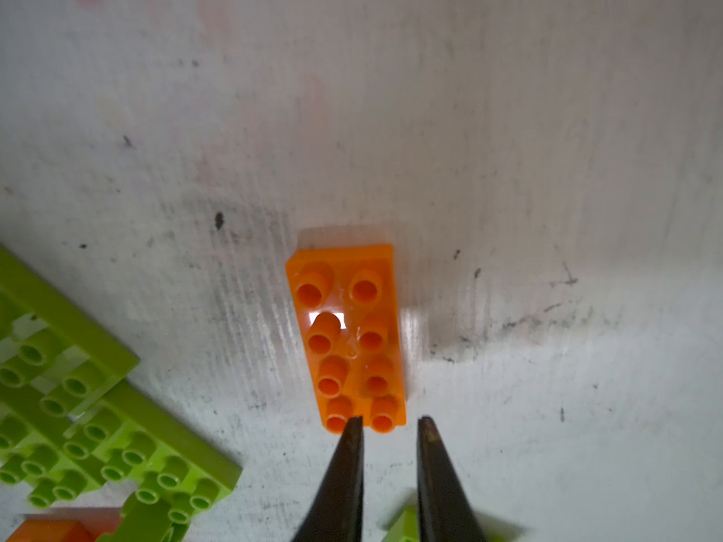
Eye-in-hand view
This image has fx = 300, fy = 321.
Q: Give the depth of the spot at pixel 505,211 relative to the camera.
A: 3.6 inches, roughly.
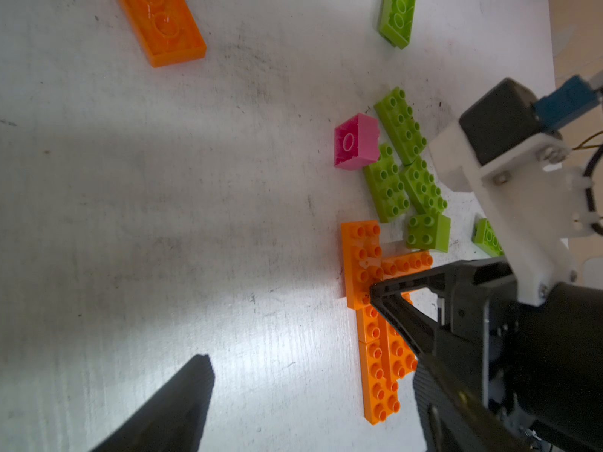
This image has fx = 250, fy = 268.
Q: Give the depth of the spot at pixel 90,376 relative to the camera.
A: 5.2 inches, roughly.
